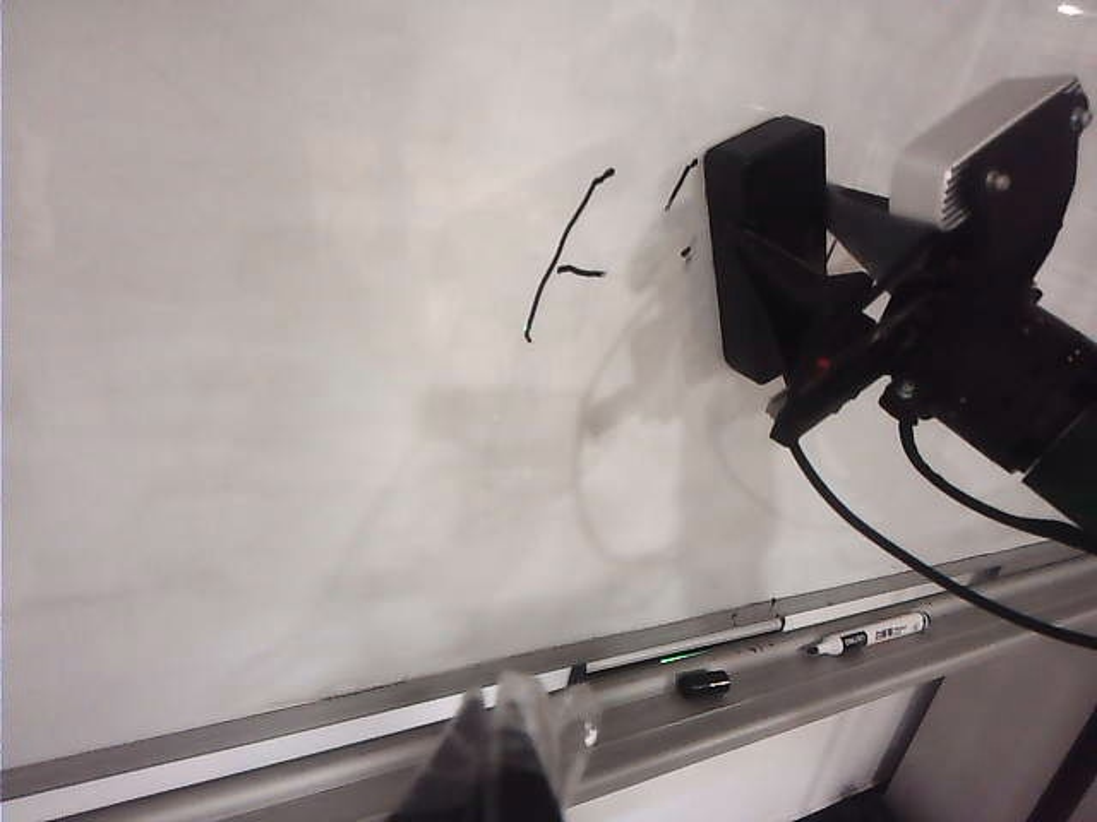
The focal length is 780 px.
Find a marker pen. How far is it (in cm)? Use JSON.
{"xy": [864, 634], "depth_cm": 61.0}
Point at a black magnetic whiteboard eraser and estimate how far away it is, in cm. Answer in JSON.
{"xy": [777, 185], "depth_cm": 34.6}
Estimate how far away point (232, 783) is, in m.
0.39
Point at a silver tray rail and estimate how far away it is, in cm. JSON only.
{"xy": [806, 685], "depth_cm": 55.8}
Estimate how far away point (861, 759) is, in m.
1.60
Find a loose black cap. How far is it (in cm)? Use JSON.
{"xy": [705, 682], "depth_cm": 52.8}
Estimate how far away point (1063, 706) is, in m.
1.20
